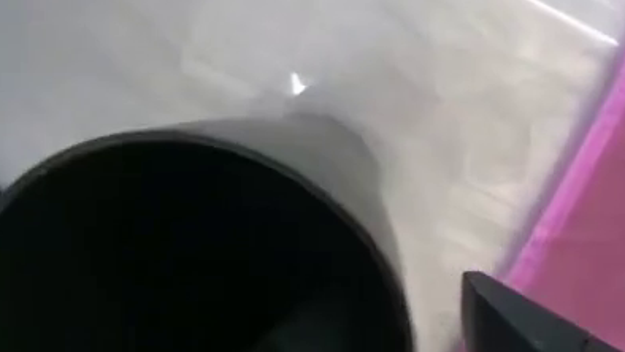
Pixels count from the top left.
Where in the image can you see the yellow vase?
The camera can't see the yellow vase from here.

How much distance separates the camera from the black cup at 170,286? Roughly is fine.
Maybe 15 cm.

